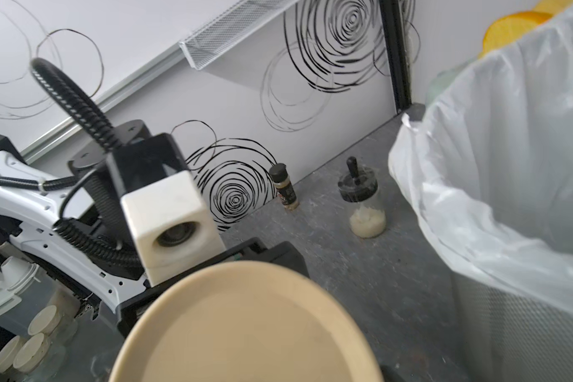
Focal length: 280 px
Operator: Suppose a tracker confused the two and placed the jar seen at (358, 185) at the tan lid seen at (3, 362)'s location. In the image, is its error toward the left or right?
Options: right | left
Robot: left
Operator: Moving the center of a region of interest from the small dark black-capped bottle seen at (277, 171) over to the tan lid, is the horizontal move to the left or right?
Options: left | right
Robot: left
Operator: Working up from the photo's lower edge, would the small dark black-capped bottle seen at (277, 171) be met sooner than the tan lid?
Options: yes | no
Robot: no
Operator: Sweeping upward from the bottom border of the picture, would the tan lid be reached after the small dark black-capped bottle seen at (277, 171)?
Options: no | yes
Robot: no
